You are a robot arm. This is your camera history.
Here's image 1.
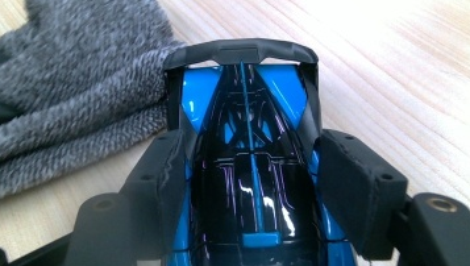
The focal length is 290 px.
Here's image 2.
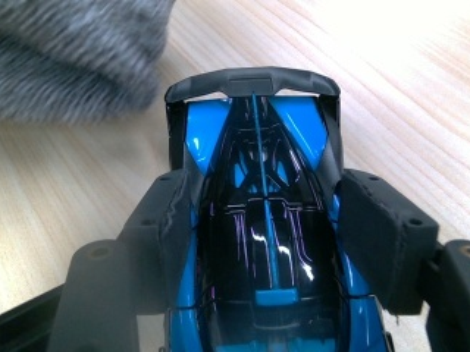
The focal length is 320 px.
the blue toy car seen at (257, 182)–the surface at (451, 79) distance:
15 cm.
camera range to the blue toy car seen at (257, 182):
9 cm.
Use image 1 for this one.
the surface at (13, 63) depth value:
12 cm.
